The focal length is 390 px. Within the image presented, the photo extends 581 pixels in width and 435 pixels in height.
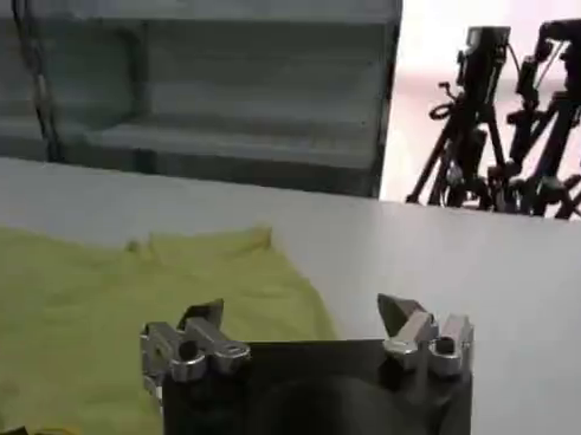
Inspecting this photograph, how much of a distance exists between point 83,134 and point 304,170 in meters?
0.750

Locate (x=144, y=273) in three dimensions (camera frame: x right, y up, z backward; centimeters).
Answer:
(-15.2, -5.8, -40.8)

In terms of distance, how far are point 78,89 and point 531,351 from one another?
1352 millimetres

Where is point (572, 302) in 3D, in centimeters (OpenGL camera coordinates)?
(27.7, -8.3, -37.8)

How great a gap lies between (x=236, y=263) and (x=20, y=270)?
226 mm

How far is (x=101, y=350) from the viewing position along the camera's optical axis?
0.307 meters

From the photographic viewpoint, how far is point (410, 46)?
52.21 inches

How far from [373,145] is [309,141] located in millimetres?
192

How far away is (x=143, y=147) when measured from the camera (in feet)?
4.024

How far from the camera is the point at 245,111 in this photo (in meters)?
1.477

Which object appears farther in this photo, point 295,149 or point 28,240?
point 295,149

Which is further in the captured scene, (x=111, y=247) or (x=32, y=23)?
(x=32, y=23)

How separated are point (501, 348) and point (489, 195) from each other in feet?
3.050

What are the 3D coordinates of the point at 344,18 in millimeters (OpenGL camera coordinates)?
(134, 490, -967)

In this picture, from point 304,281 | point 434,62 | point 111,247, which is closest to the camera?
point 304,281

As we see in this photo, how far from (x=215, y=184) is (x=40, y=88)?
805mm

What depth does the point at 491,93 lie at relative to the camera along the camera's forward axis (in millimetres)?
946

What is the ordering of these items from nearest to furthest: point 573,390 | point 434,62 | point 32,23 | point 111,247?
point 573,390
point 111,247
point 32,23
point 434,62

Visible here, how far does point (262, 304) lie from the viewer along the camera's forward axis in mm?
364

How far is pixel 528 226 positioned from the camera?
539mm

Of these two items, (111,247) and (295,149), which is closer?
(111,247)

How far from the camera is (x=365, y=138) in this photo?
123.5 cm

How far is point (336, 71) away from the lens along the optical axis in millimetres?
1350
